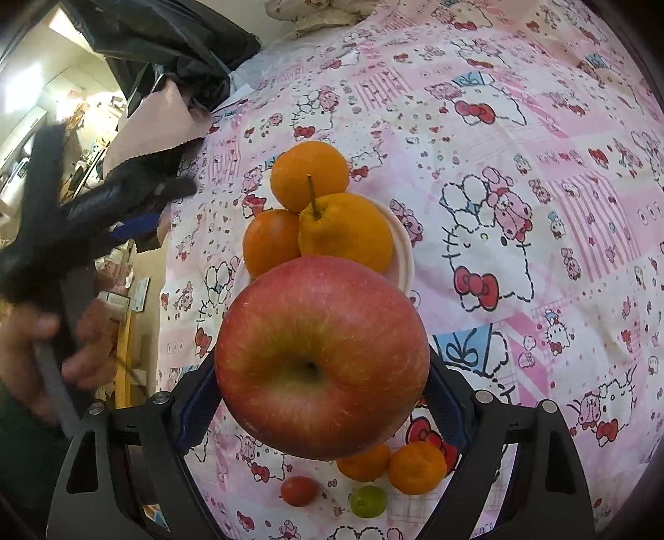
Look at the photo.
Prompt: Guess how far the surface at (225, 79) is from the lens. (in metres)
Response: 0.550 metres

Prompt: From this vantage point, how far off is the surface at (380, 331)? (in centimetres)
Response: 7.5 centimetres

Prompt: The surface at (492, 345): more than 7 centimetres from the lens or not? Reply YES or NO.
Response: YES

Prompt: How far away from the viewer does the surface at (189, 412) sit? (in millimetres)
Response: 68 millimetres

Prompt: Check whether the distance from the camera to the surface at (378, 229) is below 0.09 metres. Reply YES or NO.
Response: NO

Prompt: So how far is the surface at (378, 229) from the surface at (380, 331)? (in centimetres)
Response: 13.3 centimetres

